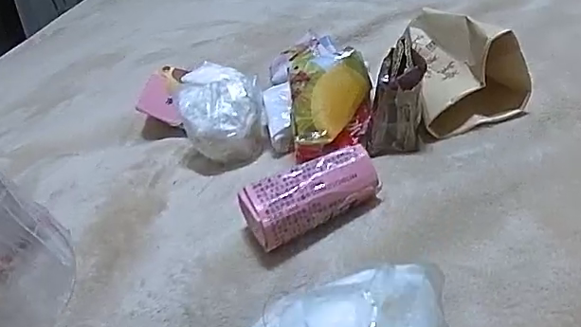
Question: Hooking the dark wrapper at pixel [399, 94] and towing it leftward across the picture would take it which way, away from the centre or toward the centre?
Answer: toward the centre

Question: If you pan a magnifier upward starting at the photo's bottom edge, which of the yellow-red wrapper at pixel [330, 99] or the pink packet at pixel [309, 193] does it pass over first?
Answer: the pink packet

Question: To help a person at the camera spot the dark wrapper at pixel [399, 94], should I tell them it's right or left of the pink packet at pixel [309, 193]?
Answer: right

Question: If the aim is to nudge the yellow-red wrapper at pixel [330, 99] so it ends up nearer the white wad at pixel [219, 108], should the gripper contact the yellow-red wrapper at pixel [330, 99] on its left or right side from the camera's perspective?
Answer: right

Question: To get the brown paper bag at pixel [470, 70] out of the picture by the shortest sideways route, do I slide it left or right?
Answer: right

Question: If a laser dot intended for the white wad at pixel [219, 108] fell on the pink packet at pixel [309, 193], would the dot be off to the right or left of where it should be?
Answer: right

